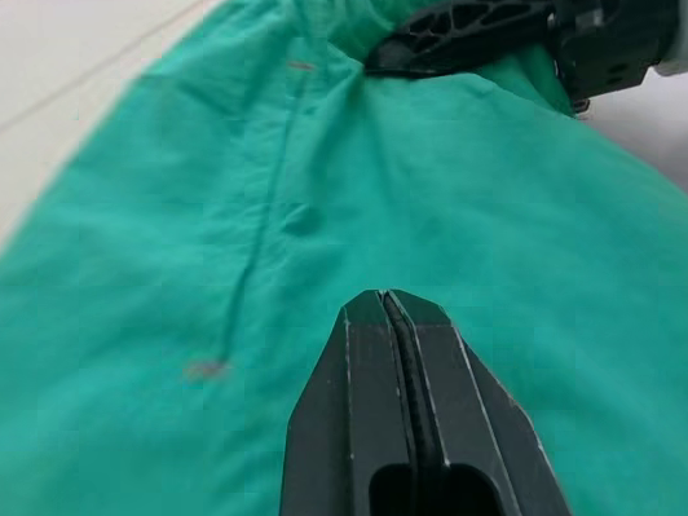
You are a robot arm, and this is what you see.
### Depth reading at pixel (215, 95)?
189 millimetres

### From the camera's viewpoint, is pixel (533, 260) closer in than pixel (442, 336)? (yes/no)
No

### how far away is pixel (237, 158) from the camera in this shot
169 millimetres

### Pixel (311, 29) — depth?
206 millimetres

